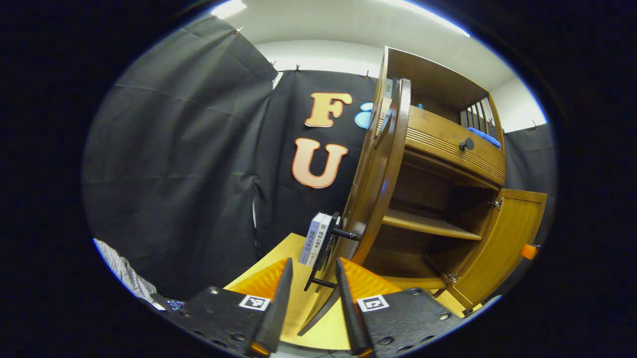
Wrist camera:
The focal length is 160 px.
How far off is the surface at [264, 160] from the surface at [305, 205] in inches? Answer in a sentence. Answer: The distance separating the surface at [305, 205] and the surface at [264, 160] is roughly 15.7 inches.
Quick one: depth of the surface at [291, 119] in inches? Answer in a sentence. Answer: The range from the camera to the surface at [291, 119] is 36.4 inches.
Say how far the surface at [196, 229] is from the surface at [195, 179]. [inches] Answer in a sentence. Answer: The Euclidean distance from the surface at [196, 229] to the surface at [195, 179] measures 11.5 inches.
depth of the surface at [305, 205]
[inches] Answer in a sentence. Answer: The distance between the lens and the surface at [305, 205] is 37.4 inches.
Along the viewing direction, how far away is the surface at [196, 229] in inches? Answer in a sentence. Answer: The photo places the surface at [196, 229] at a depth of 23.3 inches.
what is distance of the surface at [264, 160] to the camera
[inches] Answer in a sentence. Answer: The surface at [264, 160] is at a depth of 36.4 inches.
How far does the camera sit from the surface at [350, 179] in inches? Answer in a sentence. Answer: The surface at [350, 179] is at a depth of 33.9 inches.
